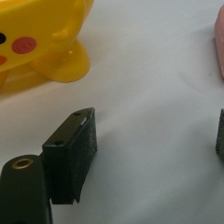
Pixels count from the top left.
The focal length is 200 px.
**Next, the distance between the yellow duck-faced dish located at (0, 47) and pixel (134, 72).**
Approximately 2.9 inches

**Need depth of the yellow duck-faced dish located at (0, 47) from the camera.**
Approximately 3.4 inches

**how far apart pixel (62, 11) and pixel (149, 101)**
Approximately 2.5 inches

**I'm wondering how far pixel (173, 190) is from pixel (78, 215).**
Approximately 1.7 inches

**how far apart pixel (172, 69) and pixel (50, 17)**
Approximately 3.0 inches

